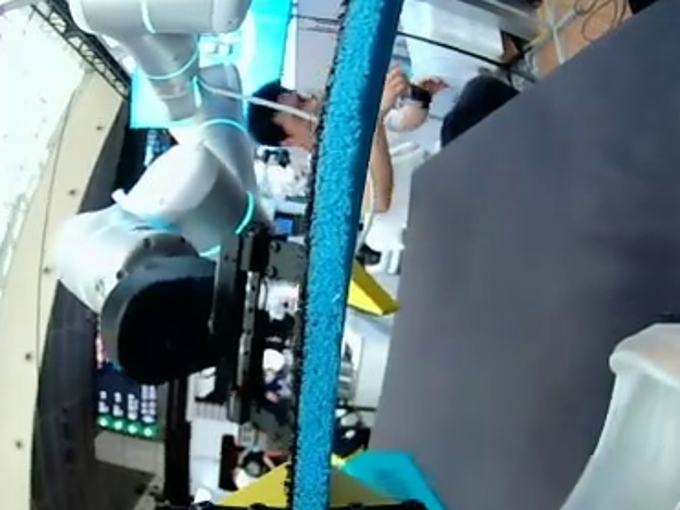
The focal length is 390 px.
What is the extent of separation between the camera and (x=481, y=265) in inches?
23.26

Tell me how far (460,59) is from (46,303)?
570.0cm

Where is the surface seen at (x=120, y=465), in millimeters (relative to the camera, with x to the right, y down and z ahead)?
(-4015, 3718, 5479)

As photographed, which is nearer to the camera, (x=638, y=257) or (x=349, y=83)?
(x=349, y=83)

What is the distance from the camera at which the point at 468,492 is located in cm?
45.5

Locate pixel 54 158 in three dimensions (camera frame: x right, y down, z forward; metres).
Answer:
(-4.002, -1.574, 4.353)

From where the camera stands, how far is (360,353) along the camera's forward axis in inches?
99.27

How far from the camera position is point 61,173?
4517mm

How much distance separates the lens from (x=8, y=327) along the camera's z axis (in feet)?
12.225

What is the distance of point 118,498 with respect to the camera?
531.6 centimetres

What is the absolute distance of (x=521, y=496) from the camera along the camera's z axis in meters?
0.345

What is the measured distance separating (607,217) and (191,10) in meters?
0.438

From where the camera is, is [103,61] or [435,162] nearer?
[435,162]

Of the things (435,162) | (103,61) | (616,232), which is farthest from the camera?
(103,61)

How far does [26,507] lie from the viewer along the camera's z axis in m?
3.343

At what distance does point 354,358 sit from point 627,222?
2348mm

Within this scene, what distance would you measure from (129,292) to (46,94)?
18.693 feet

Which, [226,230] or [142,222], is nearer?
[142,222]

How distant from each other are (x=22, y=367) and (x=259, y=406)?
5824mm

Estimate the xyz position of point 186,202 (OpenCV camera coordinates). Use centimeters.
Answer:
(-14.9, -5.5, 36.0)

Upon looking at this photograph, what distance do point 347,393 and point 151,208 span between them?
2373 millimetres

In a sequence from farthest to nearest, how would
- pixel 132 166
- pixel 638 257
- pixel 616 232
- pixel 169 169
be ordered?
pixel 132 166
pixel 169 169
pixel 616 232
pixel 638 257

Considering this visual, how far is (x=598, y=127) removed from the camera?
0.340 metres
